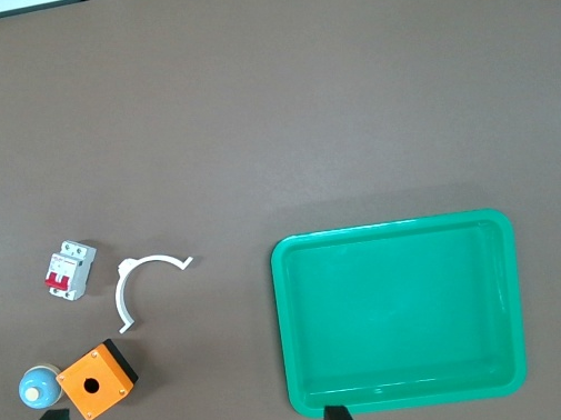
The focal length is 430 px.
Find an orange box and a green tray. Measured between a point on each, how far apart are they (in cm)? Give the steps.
Orange box: pixel (101, 379), depth ≈ 58.7 cm
Green tray: pixel (399, 312), depth ≈ 62.1 cm
Offset across the image ≈ 43.0 cm
Depth offset = 62.1 − 58.7 = 3.4 cm
Distance = √(offset across the image² + depth offset²) = √(43.0² + 3.4²) = 43.1 cm
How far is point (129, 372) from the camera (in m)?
0.628
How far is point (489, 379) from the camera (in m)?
0.613
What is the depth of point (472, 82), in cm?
59.6
